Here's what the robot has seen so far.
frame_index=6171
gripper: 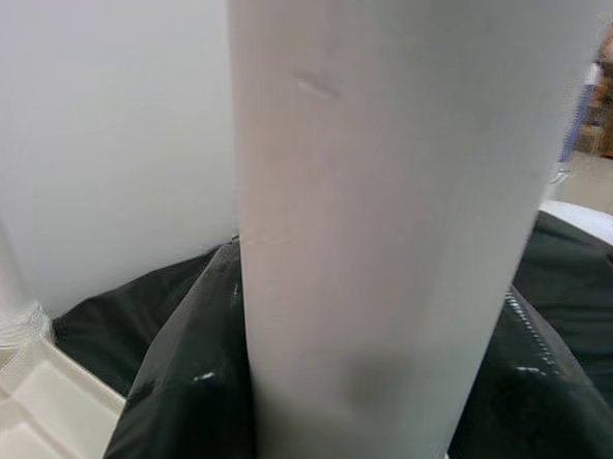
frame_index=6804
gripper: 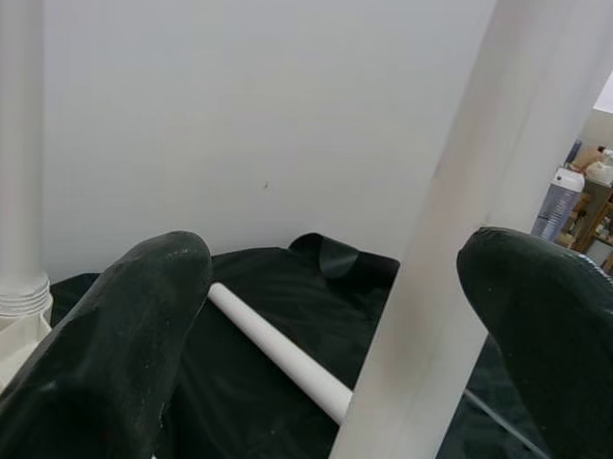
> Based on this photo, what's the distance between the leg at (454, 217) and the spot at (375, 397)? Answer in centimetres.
About 7cm apart.
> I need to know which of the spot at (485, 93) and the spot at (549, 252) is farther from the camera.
That would be the spot at (485, 93).
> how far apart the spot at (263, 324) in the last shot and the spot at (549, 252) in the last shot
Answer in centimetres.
Around 42cm.
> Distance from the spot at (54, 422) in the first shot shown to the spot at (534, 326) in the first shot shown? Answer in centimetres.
Somewhere around 42cm.
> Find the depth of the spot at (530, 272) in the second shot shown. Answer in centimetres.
It's roughly 8cm from the lens.
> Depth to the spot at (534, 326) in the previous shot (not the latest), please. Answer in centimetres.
6cm from the camera.
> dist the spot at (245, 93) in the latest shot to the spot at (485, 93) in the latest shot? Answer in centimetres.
I'd say 50cm.
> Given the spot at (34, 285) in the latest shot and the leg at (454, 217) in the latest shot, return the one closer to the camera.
The leg at (454, 217) in the latest shot is nearer.
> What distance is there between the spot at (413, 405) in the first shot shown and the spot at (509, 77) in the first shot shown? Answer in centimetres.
Close to 4cm.
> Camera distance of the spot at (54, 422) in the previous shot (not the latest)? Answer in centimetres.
About 36cm.
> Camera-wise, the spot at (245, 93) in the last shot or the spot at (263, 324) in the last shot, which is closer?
The spot at (263, 324) in the last shot is nearer.
